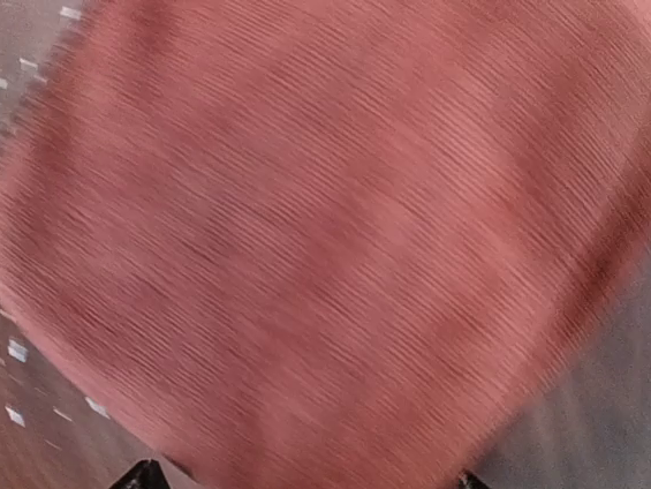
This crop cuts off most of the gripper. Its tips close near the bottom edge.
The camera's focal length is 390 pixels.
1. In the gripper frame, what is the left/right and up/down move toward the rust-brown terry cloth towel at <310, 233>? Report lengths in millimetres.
3 mm right, 61 mm up
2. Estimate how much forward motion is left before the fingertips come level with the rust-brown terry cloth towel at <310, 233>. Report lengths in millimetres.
19 mm
